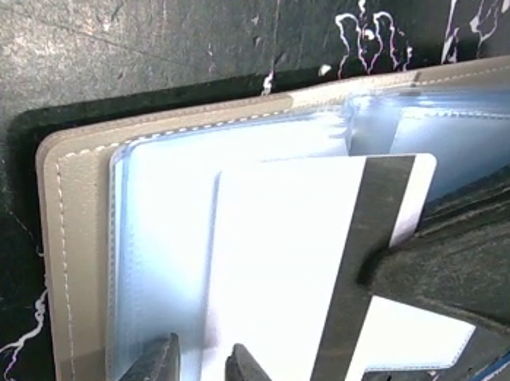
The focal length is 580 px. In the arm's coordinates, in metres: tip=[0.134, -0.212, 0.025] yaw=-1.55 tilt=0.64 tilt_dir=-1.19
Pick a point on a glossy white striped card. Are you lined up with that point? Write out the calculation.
Glossy white striped card: pixel (281, 275)
Going straight down, the gripper lands at: (194, 346)
Offset right in the image ≈ 0.022 m
Offset up in the image ≈ 0.017 m
Image right, in the arm's axes = (cos(yaw), sin(yaw)) = (cos(-1.55), sin(-1.55)) = (0.021, -1.000)
Image up, in the arm's axes = (-sin(yaw), cos(yaw)) = (1.000, 0.021)
Move = offset right · image right + offset up · image up = 0.022 · (0.021, -1.000) + 0.017 · (1.000, 0.021) = (0.017, -0.022) m
Target = tip + move = (0.134, -0.212) + (0.017, -0.022) = (0.151, -0.234) m
Length of the move = √(0.017² + (-0.022)²) = 0.028 m
Lined up (within 0.02 m)? 0.028 ≥ 0.02, so no
